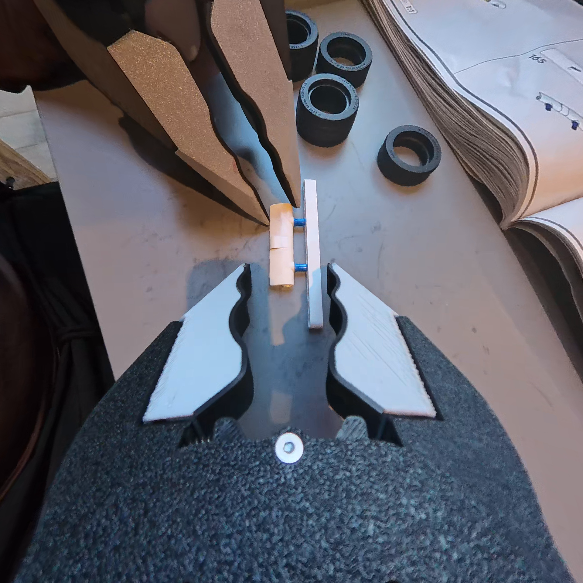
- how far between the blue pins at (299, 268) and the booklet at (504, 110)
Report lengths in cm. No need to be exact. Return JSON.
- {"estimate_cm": 18}
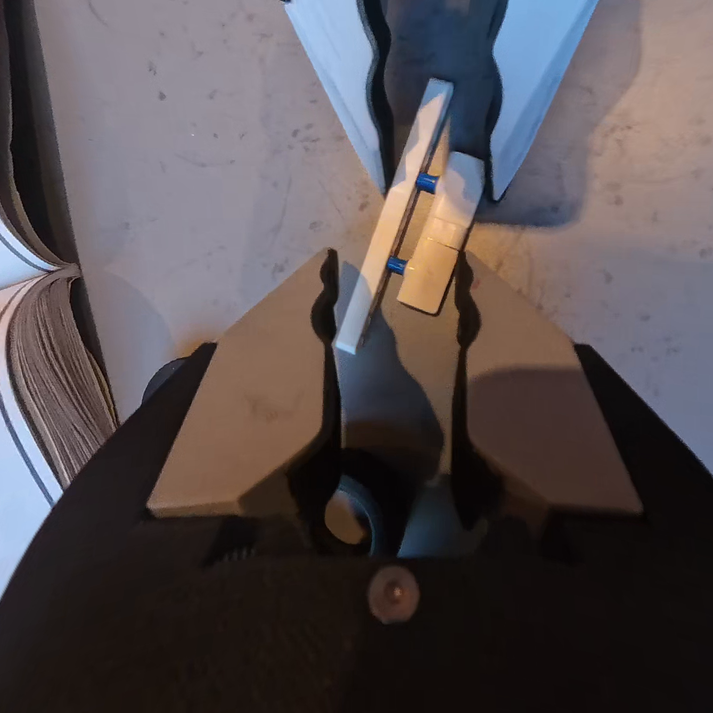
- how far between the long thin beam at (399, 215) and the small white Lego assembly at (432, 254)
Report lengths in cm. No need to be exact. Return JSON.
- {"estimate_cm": 2}
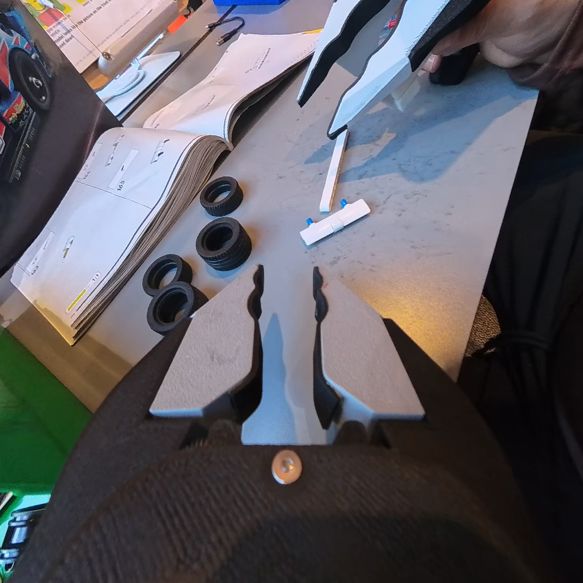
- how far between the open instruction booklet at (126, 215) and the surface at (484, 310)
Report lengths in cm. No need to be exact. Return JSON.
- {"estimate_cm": 40}
